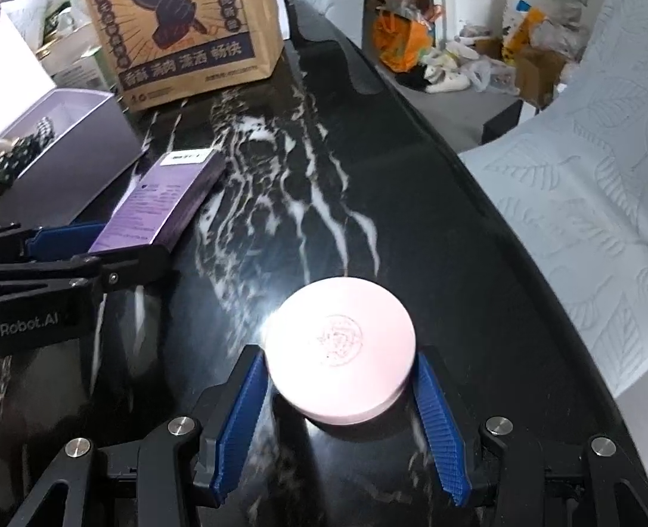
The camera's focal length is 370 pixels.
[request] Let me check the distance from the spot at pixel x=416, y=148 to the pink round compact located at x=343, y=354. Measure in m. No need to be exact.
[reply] 0.14 metres.
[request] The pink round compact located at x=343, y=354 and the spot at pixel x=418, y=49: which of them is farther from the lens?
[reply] The spot at pixel x=418, y=49.
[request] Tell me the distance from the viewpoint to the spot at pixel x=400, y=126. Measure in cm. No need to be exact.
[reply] 22 centimetres.
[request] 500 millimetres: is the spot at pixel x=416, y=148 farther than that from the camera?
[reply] No.
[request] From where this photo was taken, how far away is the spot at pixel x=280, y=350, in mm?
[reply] 118 millimetres.
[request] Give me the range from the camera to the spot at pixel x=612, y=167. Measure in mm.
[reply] 444 millimetres.
